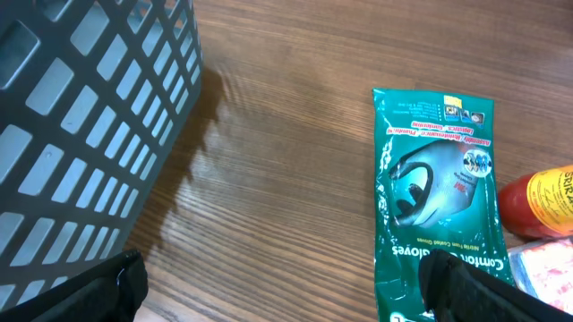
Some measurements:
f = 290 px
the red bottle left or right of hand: right
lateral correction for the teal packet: right
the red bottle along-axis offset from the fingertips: 15.1 centimetres
